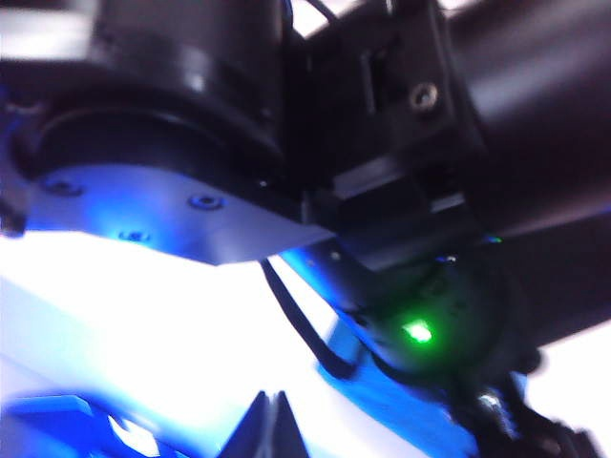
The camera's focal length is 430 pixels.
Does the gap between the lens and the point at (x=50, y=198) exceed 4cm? Yes.
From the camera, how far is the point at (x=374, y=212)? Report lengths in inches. 4.4in.
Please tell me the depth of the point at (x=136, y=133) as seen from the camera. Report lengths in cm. 6.9cm.
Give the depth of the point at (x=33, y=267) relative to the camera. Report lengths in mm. 363mm.
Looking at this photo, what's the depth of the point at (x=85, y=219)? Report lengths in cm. 8.3cm.
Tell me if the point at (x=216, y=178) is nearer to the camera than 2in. No.
